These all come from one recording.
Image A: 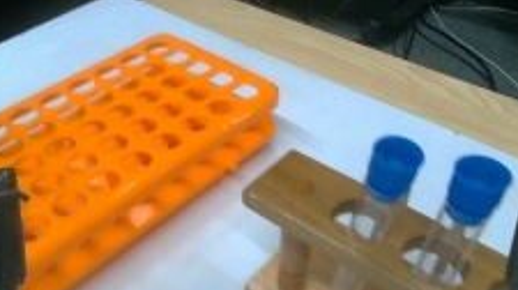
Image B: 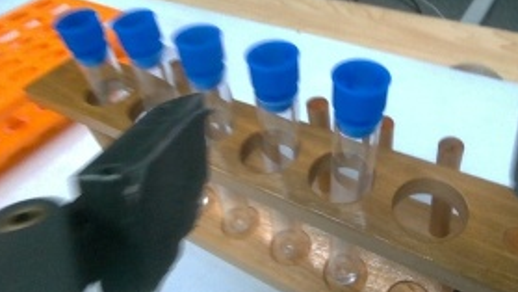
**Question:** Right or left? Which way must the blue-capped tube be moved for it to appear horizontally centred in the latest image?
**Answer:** right

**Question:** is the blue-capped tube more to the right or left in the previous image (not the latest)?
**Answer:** right

